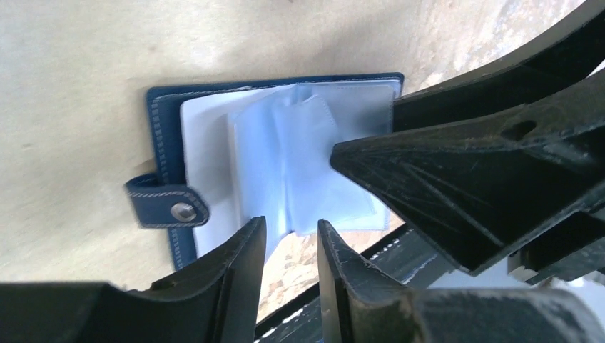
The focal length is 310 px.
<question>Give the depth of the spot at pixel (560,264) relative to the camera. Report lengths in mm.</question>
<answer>Approx. 109 mm.</answer>
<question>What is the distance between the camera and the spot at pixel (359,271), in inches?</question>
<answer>Approx. 3.3 in.</answer>
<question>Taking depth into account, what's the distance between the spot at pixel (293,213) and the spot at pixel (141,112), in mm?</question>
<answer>Approx. 104 mm.</answer>
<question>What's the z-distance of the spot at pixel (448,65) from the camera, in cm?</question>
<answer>Approx. 22.9 cm.</answer>
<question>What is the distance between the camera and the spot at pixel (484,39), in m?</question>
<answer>Approx. 0.238 m.</answer>
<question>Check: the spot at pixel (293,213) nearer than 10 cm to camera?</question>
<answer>No.</answer>
